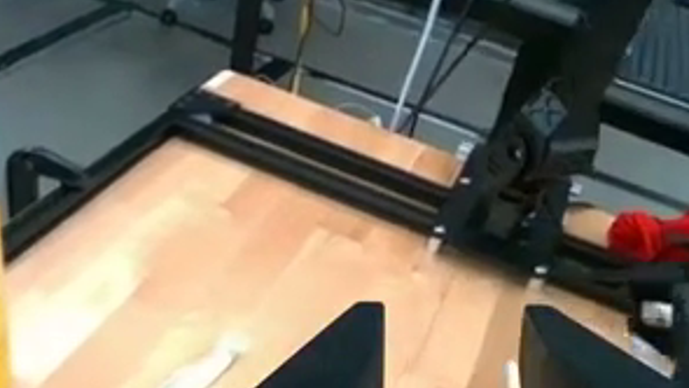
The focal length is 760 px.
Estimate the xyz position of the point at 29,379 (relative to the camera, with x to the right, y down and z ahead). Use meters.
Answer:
(-0.222, 0.131, 0.541)

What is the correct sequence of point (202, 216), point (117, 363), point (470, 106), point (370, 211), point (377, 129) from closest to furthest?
1. point (117, 363)
2. point (202, 216)
3. point (370, 211)
4. point (377, 129)
5. point (470, 106)

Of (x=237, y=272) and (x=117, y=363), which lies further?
(x=237, y=272)

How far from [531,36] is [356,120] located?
299 mm

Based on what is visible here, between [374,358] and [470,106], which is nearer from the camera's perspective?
[374,358]

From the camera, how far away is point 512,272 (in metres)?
0.757

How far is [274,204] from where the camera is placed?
30.42 inches

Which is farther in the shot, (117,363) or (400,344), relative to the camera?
(400,344)

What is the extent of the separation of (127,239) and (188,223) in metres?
0.060

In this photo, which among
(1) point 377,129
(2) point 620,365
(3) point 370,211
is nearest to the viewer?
(2) point 620,365

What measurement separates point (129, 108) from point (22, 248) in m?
1.929

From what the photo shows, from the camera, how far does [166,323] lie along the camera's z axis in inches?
24.05

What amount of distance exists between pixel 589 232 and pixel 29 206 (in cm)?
57.8

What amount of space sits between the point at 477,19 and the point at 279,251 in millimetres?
525

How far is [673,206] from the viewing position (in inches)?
105.85

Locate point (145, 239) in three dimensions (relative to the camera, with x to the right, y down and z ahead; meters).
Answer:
(-0.178, 0.041, 0.689)

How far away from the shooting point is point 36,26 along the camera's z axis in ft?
9.357

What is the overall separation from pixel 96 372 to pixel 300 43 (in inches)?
94.34

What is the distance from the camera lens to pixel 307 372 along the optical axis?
0.080 meters

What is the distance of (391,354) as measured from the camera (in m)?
0.633

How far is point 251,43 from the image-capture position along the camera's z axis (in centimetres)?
250.9

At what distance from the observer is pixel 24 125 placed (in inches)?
90.61

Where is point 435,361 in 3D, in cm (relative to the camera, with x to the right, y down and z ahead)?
(7.8, 14.2, 63.8)
